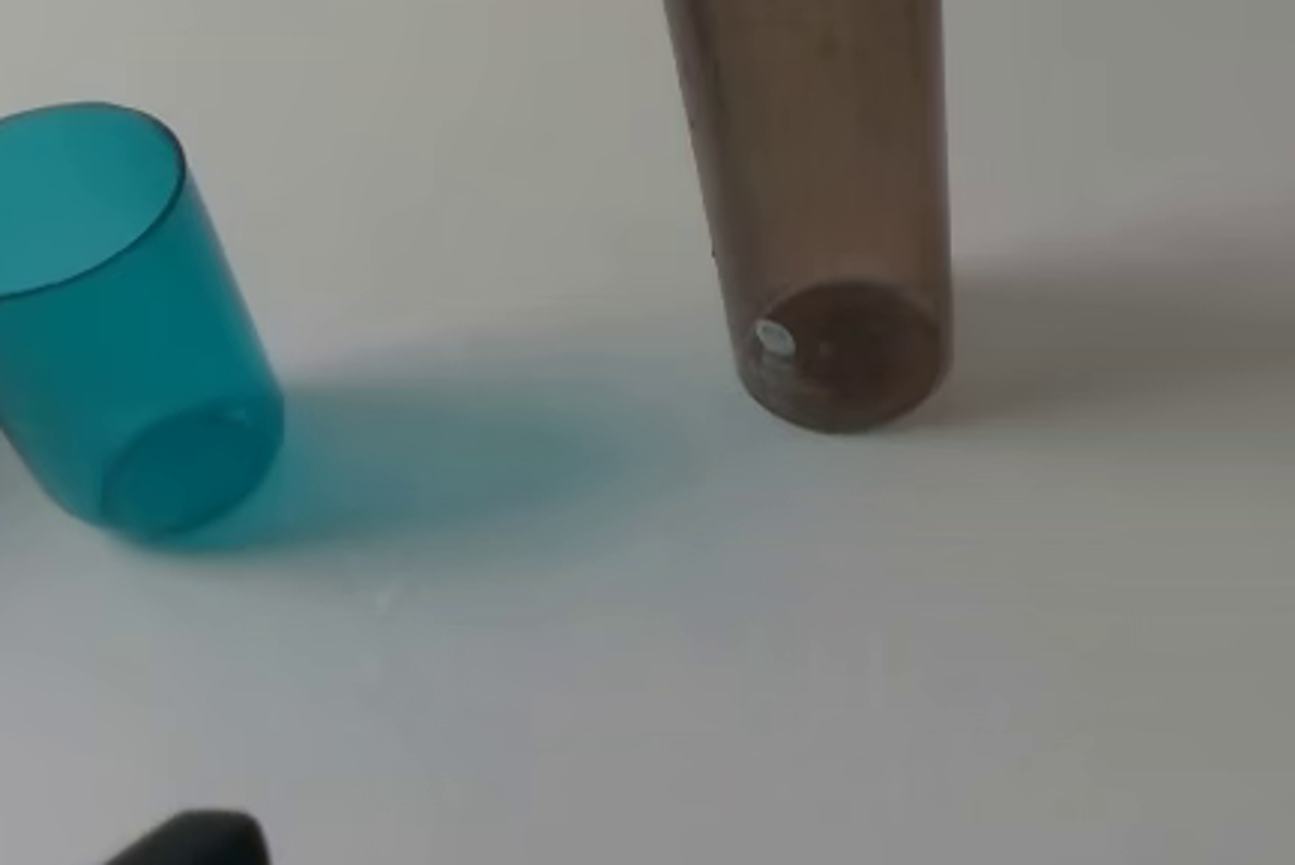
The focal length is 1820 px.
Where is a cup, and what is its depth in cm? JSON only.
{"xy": [109, 342], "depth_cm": 43.9}
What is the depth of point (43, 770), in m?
0.44
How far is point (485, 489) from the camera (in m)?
0.49
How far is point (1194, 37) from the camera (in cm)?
59.5
